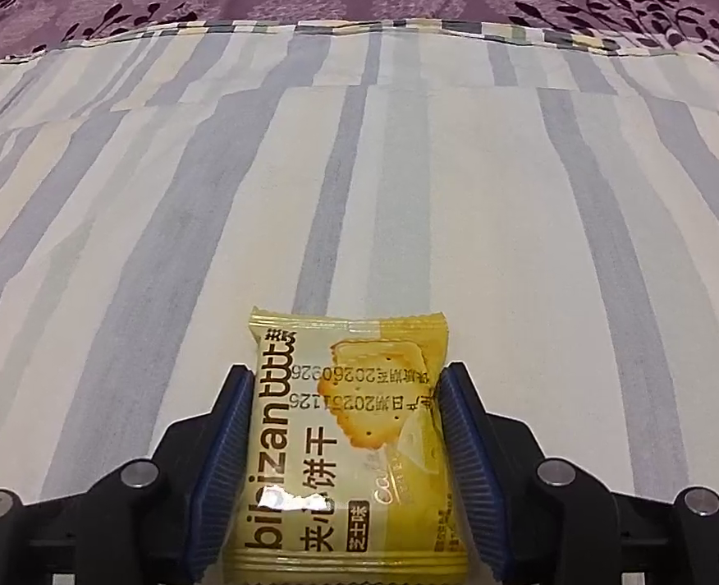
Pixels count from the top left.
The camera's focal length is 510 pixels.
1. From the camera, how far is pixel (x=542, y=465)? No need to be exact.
approx. 7 centimeters
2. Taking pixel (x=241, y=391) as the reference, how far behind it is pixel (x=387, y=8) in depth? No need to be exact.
approx. 31 centimeters
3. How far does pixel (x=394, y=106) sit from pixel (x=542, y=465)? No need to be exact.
approx. 19 centimeters
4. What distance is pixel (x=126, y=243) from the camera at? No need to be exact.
approx. 18 centimeters
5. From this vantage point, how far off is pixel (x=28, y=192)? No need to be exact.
approx. 21 centimeters
